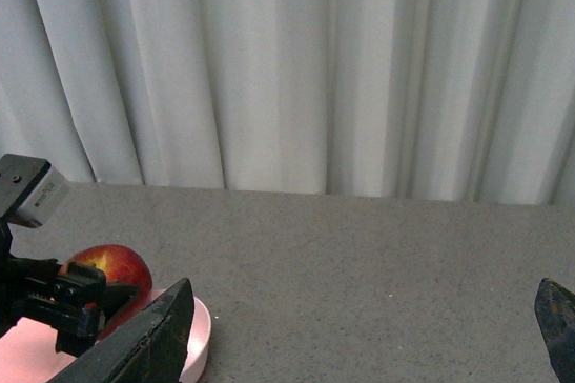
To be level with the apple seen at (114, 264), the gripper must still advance 204 mm.
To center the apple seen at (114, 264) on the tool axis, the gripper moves 188 mm to the left and 161 mm down.
